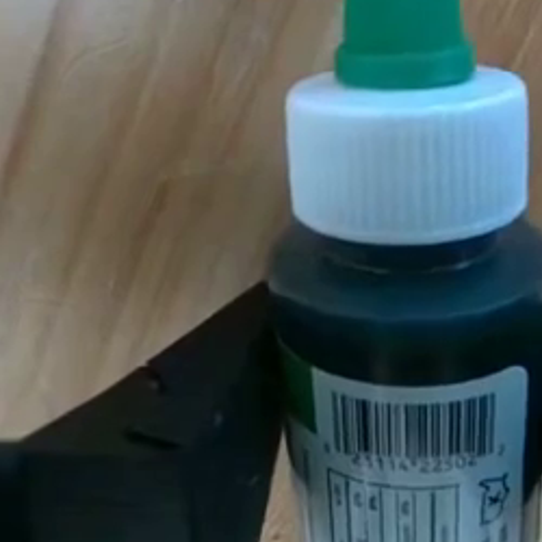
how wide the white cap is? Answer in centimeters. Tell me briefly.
Roughly 1.5 cm.
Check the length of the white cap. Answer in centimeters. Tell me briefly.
About 2.6 cm.
